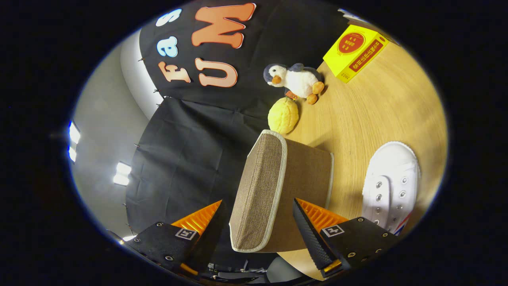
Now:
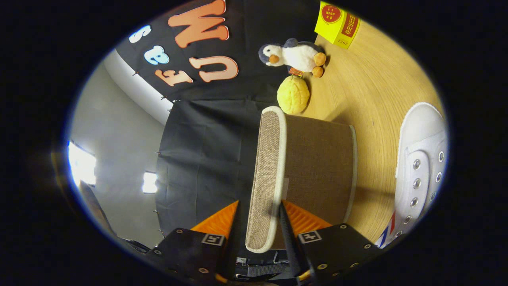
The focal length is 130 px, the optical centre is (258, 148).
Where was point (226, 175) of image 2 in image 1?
[201, 181]
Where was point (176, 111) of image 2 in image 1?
[164, 107]
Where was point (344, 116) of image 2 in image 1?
[326, 144]
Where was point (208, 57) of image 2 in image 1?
[214, 61]
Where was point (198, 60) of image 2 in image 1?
[203, 62]
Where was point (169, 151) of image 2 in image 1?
[148, 146]
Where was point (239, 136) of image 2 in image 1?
[221, 146]
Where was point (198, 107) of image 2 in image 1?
[186, 109]
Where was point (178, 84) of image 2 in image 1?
[175, 81]
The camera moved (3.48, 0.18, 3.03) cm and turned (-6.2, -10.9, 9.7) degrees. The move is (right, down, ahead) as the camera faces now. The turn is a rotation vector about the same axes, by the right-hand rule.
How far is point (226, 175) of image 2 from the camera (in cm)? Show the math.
Match in image 1: (201, 181)
Lens distortion: too large to triangulate
Estimated depth ≈ 101.1 cm
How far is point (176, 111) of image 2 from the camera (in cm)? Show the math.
Match in image 1: (164, 107)
Lens distortion: too large to triangulate
Estimated depth ≈ 125.0 cm
